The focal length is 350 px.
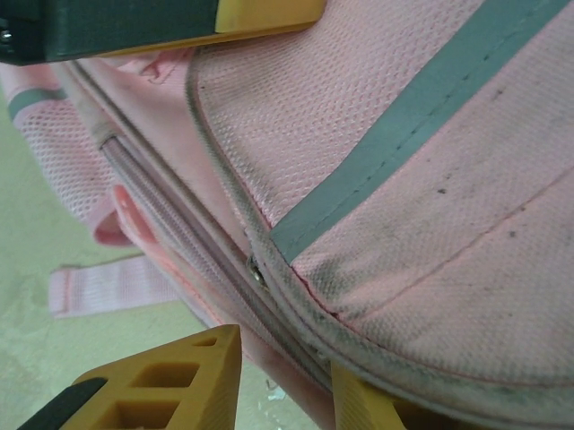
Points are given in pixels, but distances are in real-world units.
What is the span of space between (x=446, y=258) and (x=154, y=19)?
0.253 feet

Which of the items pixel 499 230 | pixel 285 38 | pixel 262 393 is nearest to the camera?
pixel 499 230

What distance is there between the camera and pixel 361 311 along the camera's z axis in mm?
73

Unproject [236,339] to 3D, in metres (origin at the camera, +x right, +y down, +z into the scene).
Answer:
(-0.012, 0.030, 0.085)

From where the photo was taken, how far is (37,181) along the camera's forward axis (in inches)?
8.80

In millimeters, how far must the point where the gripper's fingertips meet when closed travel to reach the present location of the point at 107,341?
127

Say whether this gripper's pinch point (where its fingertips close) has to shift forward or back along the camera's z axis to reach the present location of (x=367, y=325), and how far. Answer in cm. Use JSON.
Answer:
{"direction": "back", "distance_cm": 2.2}

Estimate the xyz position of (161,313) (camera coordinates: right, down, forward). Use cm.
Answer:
(-6.1, 5.0, 17.4)

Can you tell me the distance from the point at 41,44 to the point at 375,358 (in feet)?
0.307

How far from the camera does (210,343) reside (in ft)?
0.266

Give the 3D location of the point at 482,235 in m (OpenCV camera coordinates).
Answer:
(0.037, 0.004, 0.066)

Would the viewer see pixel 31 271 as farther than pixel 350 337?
Yes

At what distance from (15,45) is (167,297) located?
128 mm

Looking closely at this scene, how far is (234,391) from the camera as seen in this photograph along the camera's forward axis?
8.5 cm

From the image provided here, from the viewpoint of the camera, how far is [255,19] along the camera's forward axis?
80mm

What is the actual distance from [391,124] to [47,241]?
21.2cm

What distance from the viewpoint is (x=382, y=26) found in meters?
0.080

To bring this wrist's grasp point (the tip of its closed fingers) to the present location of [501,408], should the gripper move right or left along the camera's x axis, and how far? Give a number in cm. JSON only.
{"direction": "right", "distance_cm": 3.3}

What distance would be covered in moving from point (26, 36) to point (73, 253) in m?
0.155

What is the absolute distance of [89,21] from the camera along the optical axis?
72 mm

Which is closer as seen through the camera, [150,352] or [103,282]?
[150,352]

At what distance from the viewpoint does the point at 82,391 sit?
6.1 cm

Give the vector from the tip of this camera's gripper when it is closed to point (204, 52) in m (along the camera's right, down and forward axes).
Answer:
(-0.025, -0.082, 0.012)

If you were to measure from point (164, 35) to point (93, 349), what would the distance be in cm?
16.5

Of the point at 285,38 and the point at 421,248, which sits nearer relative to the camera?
the point at 421,248

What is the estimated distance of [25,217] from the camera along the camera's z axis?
217mm

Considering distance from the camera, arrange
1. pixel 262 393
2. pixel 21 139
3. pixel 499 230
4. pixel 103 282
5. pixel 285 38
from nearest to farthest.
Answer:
pixel 499 230 < pixel 285 38 < pixel 262 393 < pixel 103 282 < pixel 21 139
